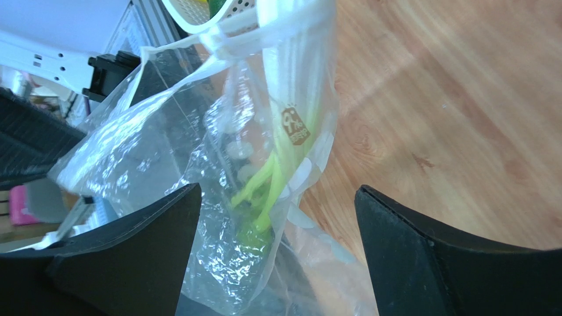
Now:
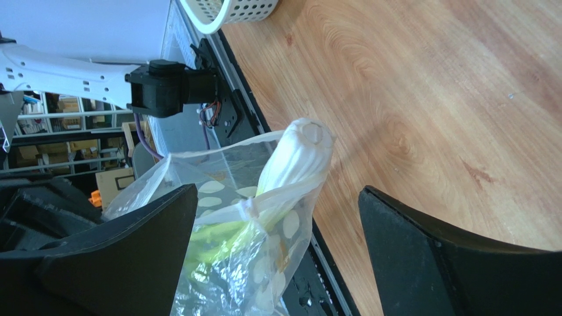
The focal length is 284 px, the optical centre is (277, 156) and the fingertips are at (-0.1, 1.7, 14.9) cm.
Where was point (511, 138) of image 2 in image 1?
[444, 135]
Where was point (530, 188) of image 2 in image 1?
[456, 169]
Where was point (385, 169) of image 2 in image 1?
[349, 163]
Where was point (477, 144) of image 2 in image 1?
[422, 139]
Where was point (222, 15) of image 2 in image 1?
[217, 18]
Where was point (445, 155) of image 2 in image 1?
[398, 149]
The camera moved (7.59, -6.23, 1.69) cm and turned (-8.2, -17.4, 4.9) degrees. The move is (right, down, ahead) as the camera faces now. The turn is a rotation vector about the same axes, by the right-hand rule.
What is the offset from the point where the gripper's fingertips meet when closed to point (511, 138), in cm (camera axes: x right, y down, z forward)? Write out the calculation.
Same point in image 1: (444, 135)
Lens distortion: small
Without the rotation = (444, 135) rotated by (8.2, 17.4, -4.9) degrees = (594, 57)
Disparity in x = 594 − 511 = 83 px
Pixels from centre = 594 − 277 = 317 px
Depth = (focal length × move right − pixels from centre × move ahead) / disparity = (284 × 7.59 − 317 × 1.69) / 83 = (2155.56 − 535.73) / 83 = 1619.83 / 83 = 19.5 cm
Right of the camera ≈ 16.3 cm
Down from the camera ≈ -1.3 cm
Offset = (right, down, depth) − fingertips = (16.3, -1.3, 19.5) − (-0.1, 1.7, 14.9) = (16.4, -3.0, 4.6) cm
Between the fingers? no
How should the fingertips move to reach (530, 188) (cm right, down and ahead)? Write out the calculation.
Same point in image 1: (456, 169)
Lens distortion: small
Without the rotation = (456, 169) rotated by (8.2, 17.4, -4.9) degrees = (612, 101)
Disparity in y = 101 − 188 = -87 px
Pixels from centre = 101 − 156 = -55 px
Depth = (focal length × move down − pixels from centre × move ahead) / disparity = (284 × (-6.23) − (-55) × 1.69) / (-87) = (-1769.32 − (-92.95)) / (-87) = -1676.37 / (-87) = 19.3 cm
Right of the camera ≈ 17.4 cm
Down from the camera ≈ 2.1 cm
Offset = (right, down, depth) − fingertips = (17.4, 2.1, 19.3) − (-0.1, 1.7, 14.9) = (17.5, 0.4, 4.4) cm
Between the fingers? no
